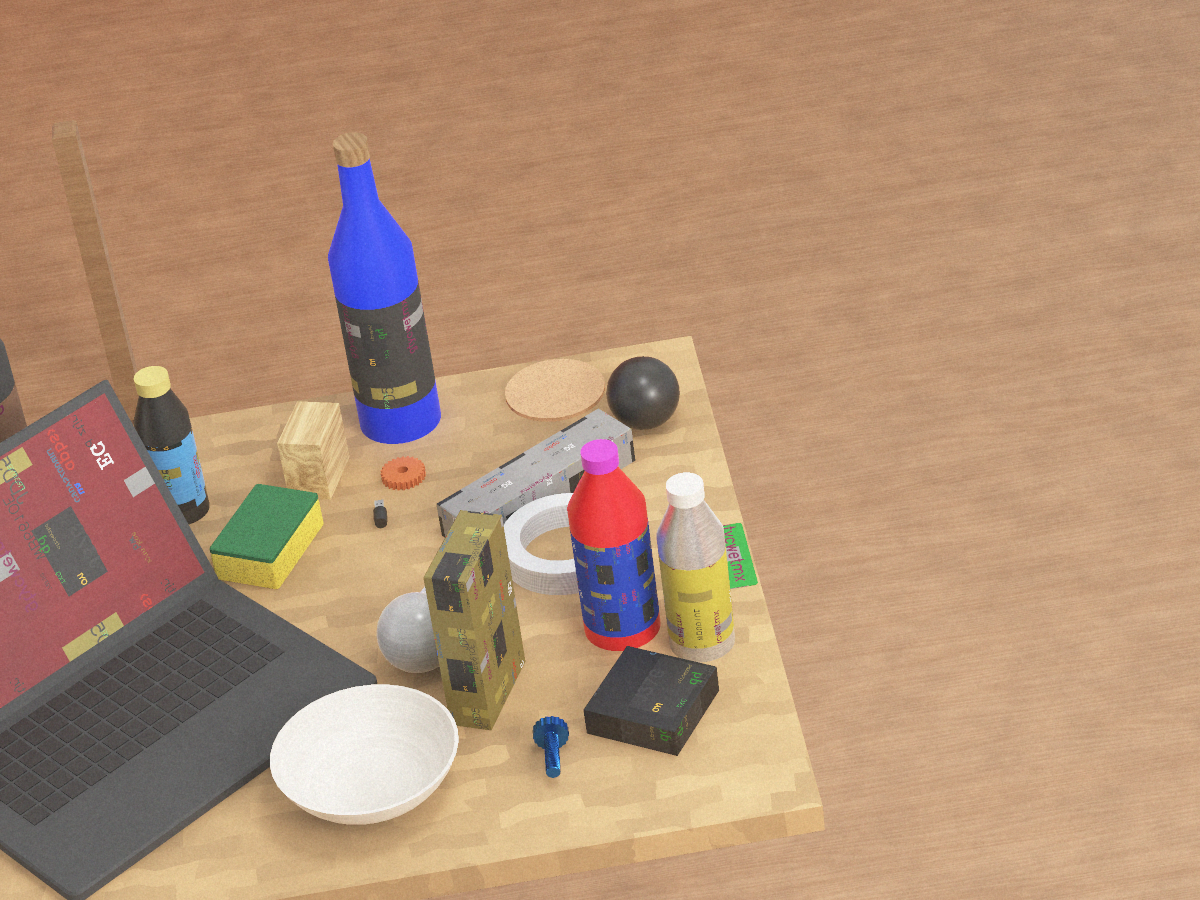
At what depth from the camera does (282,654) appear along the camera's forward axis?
2.522m

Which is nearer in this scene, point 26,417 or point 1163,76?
point 26,417

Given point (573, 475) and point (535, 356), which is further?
point (535, 356)

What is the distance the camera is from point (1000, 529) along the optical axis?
12.183 ft

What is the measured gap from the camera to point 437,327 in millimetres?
4197

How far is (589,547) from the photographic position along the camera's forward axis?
243.6 cm

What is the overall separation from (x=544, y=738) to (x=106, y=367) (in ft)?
6.399

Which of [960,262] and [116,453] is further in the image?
[960,262]

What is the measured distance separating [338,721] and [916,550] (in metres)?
1.407

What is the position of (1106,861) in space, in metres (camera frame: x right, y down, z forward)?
(0.546, 0.443, 3.246)

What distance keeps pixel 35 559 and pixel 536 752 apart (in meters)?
0.461

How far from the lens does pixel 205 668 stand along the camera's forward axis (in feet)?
8.261

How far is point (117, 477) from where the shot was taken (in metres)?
2.570

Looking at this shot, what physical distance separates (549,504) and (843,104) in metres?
2.056

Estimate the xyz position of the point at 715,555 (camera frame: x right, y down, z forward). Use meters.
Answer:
(0.093, 0.085, 2.417)

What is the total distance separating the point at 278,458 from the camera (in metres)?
2.763

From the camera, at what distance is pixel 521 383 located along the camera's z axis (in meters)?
2.810
